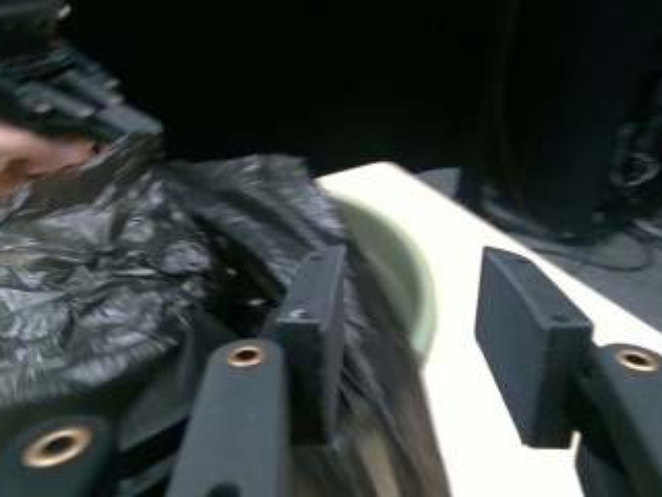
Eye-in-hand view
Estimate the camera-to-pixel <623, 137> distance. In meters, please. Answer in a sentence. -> Looking through the camera, pixel <623, 137> is about 1.59 m away.
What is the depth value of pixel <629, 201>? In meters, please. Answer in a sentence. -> Pixel <629, 201> is at a depth of 1.72 m.
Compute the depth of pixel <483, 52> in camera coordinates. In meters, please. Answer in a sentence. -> The distance from the camera to pixel <483, 52> is 1.46 m.
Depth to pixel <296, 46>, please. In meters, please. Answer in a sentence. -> Pixel <296, 46> sits 1.24 m from the camera.
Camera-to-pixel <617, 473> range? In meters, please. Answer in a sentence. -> Pixel <617, 473> sits 0.06 m from the camera.
